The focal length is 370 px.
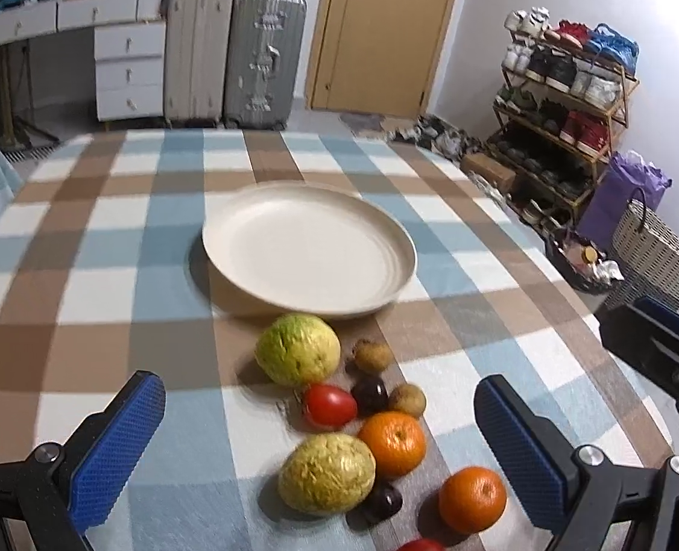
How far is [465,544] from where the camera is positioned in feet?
0.57

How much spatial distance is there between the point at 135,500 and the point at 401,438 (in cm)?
15.6

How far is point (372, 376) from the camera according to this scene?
263mm

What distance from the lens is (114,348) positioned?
227mm

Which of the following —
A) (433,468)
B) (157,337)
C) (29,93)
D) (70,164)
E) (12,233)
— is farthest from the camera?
(29,93)

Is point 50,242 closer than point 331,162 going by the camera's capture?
Yes

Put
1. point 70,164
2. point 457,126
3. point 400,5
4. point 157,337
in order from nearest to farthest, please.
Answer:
point 157,337, point 70,164, point 400,5, point 457,126

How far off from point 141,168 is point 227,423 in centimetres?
36.9

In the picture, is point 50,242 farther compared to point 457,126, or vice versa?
point 457,126

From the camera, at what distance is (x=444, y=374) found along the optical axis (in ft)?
0.91

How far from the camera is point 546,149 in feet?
5.12

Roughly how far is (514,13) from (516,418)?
2.04m

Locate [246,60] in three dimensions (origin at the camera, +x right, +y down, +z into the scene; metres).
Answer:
(-0.421, -1.005, 1.485)

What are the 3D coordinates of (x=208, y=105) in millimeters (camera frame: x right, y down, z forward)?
(-627, -830, 1588)

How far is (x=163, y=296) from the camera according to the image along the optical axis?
27.7cm

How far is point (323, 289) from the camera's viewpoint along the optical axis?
1.050 ft

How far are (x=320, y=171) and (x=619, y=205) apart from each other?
4.047 ft

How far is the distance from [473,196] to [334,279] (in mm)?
341

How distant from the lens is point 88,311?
0.24 meters

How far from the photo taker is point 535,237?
4.995ft

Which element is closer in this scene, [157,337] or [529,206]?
[157,337]

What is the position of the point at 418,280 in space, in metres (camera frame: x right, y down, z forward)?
(0.078, 0.005, 0.361)
